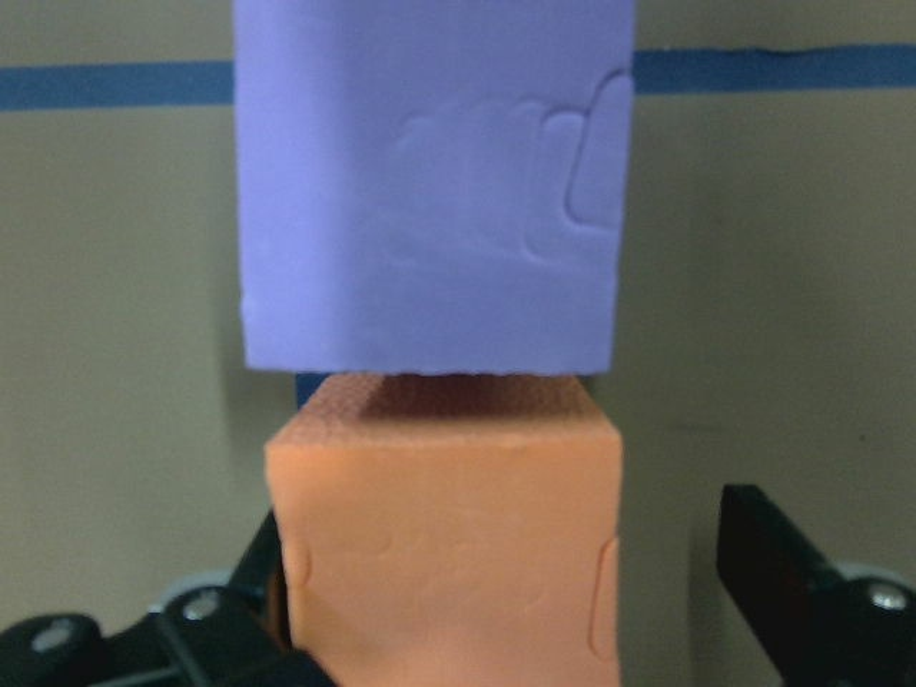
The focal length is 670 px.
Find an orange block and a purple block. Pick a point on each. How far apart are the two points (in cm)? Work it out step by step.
Orange block: pixel (447, 504), depth ≈ 11.1 cm
Purple block: pixel (434, 143), depth ≈ 9.9 cm
Difference across the image ≈ 5.6 cm
Depth difference = 11.1 - 9.9 = 1.2 cm
Distance = √(difference across the image² + depth difference²) = √(5.6² + 1.2²) = 5.7 cm
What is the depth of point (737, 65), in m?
0.154
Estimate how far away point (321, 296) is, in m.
0.103
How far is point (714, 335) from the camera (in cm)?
16.4
